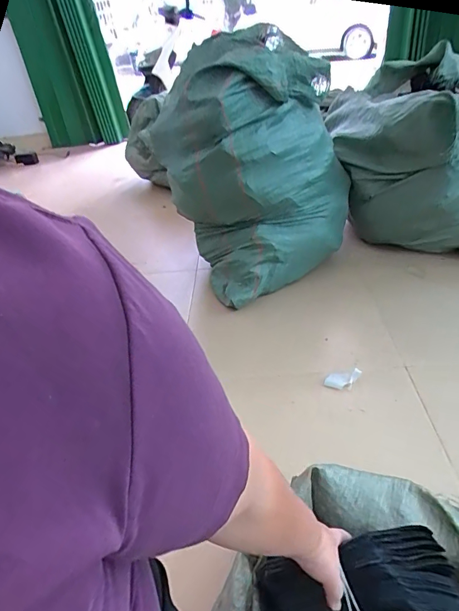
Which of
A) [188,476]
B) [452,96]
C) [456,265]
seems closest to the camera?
[188,476]

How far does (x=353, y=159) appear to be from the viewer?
56.11 inches

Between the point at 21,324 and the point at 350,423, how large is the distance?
2.967 feet

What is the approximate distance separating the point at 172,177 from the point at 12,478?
1.373m

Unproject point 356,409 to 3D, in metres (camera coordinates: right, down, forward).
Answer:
(0.294, 0.241, 0.949)

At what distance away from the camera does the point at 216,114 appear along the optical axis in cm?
113.2

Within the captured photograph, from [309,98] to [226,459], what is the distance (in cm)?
131.3

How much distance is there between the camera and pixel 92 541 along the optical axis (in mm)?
157

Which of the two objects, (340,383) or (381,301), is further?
(381,301)

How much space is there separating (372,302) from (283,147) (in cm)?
55.1

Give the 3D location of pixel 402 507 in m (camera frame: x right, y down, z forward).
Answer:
(0.275, 0.321, 0.652)

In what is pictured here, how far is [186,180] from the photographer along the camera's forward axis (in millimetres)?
1336

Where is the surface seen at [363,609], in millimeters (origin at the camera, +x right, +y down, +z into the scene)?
(168, 381, 514)

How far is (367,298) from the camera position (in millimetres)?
1327

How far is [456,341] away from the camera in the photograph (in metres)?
1.098

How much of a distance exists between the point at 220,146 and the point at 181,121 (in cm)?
15.0

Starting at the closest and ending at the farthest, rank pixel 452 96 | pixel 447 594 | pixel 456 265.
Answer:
pixel 447 594 < pixel 452 96 < pixel 456 265

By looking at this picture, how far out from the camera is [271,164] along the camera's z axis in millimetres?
1192

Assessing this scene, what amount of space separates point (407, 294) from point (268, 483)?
42.83 inches

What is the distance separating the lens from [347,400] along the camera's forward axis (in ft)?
3.238

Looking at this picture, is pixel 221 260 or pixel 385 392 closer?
pixel 385 392

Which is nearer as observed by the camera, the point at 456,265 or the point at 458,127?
the point at 458,127

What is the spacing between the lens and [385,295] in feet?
4.311
